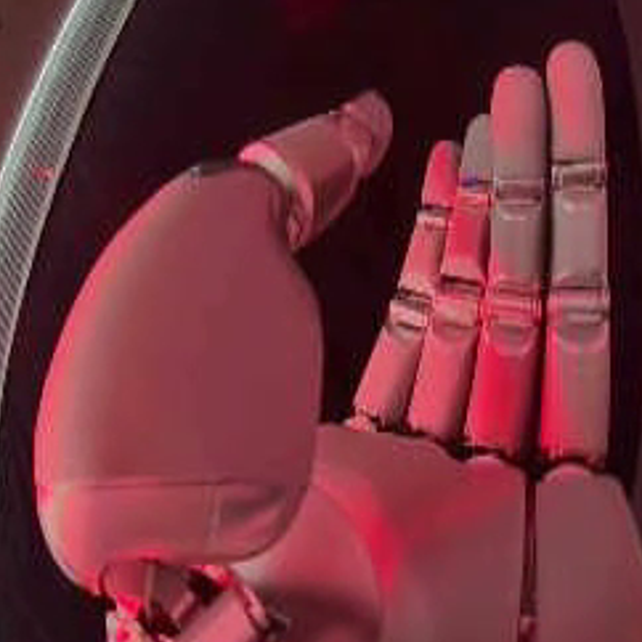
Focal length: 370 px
### Distance of the point at (x=57, y=110) from camera < 20 inches?
[1] Yes
[2] No
[2]

### I'm wondering how far the point at (x=57, y=110) is from the point at (x=54, y=285).
[1] 11.8 inches
[2] 19.3 inches
[3] 7.2 inches
[2]

### Checking: how far is the point at (x=107, y=9) from my camera right now?
[1] 77.7 inches
[2] 9.1 inches
[3] 38.0 inches
[4] 18.6 inches
[3]

### Give me the depth of the point at (x=171, y=94).
[1] 87.9 inches
[2] 54.0 inches
[3] 143.1 inches
[4] 33.2 inches
[4]

### From the camera, how far is the point at (x=136, y=51)?
[1] 37.9 inches
[2] 8.8 inches
[3] 18.3 inches
[1]

### Distance between the point at (x=107, y=9) and the point at (x=171, y=94) please
[1] 46.2 inches
[2] 22.6 inches
[2]

### Could you estimate how far the point at (x=123, y=83) is from the camera?
[1] 25.4 inches
[2] 37.6 inches
[2]

### Please tell me the depth of the point at (x=54, y=285) as seen from the camera.
[1] 57.5 inches
[2] 36.2 inches
[3] 22.8 inches
[2]

